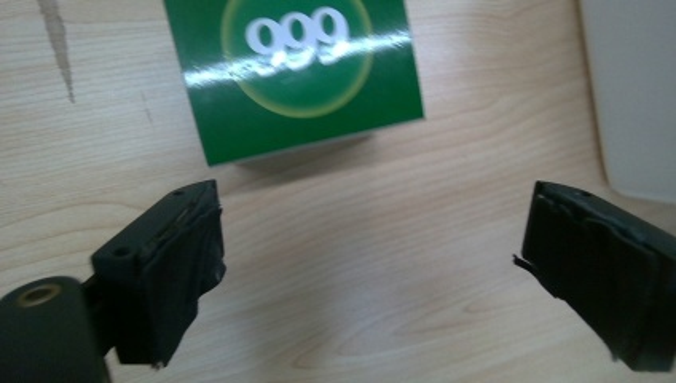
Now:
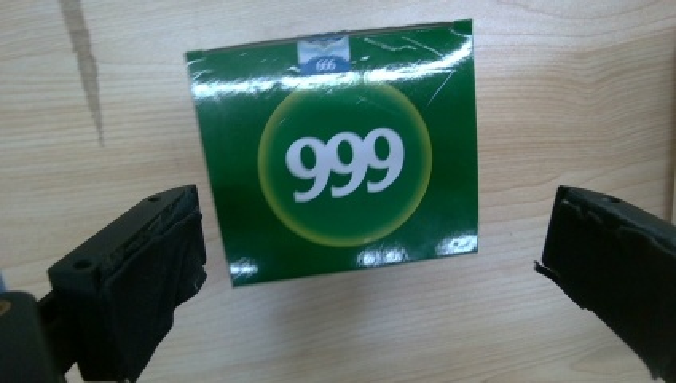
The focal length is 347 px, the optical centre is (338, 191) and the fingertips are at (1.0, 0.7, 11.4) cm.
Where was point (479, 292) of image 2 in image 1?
[446, 217]
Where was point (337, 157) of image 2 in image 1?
[291, 35]
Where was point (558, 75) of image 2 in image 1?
[481, 12]
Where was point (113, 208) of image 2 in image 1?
[86, 163]
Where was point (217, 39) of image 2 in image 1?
out of view
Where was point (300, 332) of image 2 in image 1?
[281, 276]
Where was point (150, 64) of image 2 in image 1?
[118, 21]
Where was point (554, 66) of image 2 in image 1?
[475, 4]
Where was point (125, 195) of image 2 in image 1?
[97, 149]
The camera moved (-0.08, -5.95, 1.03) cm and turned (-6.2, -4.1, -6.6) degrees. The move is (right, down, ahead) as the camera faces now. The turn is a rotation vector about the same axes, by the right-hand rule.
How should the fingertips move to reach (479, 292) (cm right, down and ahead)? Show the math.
Match in image 1: (446, 217)
Lens distortion: small
Corrected for the turn = (446, 217) rotated by (6.2, 4.1, 6.6) degrees = (472, 194)
Shift in y = 194 - 292 = -98 px
Pixels from centre = 194 - 191 = 3 px
Depth = (focal length * move down - pixels from centre * move ahead) / shift = (347 * (-5.95) - 3 * 1.03) / (-98) = (-2064.65 - 3.09) / (-98) = -2067.74 / (-98) = 21.1 cm
Right of the camera = (x - centre x) * depth / focal length = (479 - 338) * 21.1 / 347 = 8.6 cm
Down from the camera = (y - centre y) * depth / focal length = (292 - 191) * 21.1 / 347 = 6.1 cm
From the fingertips = (right, down, depth) - fingertips = (8.6, 6.1, 21.1) - (1.0, 0.7, 11.4) = (7.6, 5.4, 9.7) cm
Would closing now pinch that exact spot? no
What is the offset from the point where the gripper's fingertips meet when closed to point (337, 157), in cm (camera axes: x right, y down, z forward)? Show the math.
Match in image 1: (291, 35)
Lens distortion: small
Corrected for the turn = (291, 35) rotated by (6.2, 4.1, 6.6) degrees = (335, -15)
Shift in y = -15 - 157 = -172 px
Pixels from centre = -15 - 191 = -206 px
Depth = (focal length * move down - pixels from centre * move ahead) / shift = (347 * (-5.95) - (-206) * 1.03) / (-172) = (-2064.65 - (-212.18)) / (-172) = -1852.47 / (-172) = 10.8 cm
Right of the camera = (x - centre x) * depth / focal length = (337 - 338) * 10.8 / 347 = 0.0 cm
Down from the camera = (y - centre y) * depth / focal length = (157 - 191) * 10.8 / 347 = -1.1 cm
From the fingertips = (right, down, depth) - fingertips = (0.0, -1.1, 10.8) - (1.0, 0.7, 11.4) = (-1.0, -1.8, -0.6) cm
Would closing now pinch that exact spot? no
